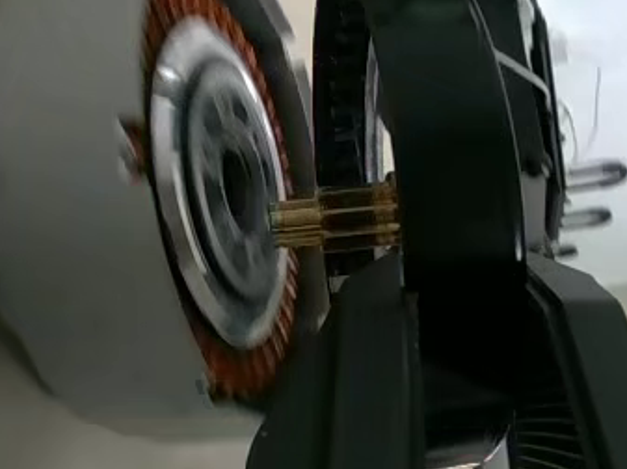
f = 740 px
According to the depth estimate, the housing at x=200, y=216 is 119 millimetres from the camera.
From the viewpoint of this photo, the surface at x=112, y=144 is 97 millimetres away.
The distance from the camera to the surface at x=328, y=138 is 170 millimetres.
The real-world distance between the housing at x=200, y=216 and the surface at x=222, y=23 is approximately 44 millimetres.
